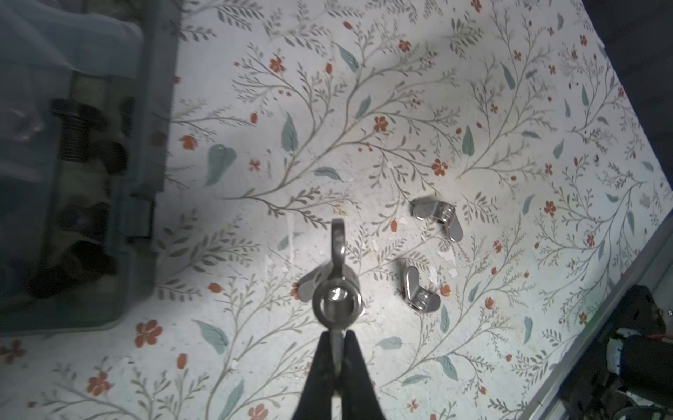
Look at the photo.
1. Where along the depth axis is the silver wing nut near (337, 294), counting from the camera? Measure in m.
about 0.087 metres
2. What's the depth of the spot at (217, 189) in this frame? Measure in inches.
about 7.2 inches
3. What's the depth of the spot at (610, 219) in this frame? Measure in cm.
about 31.9 centimetres
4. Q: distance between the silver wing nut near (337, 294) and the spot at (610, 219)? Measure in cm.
about 43.7 centimetres
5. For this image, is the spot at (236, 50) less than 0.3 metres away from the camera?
yes
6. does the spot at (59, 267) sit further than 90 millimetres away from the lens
yes
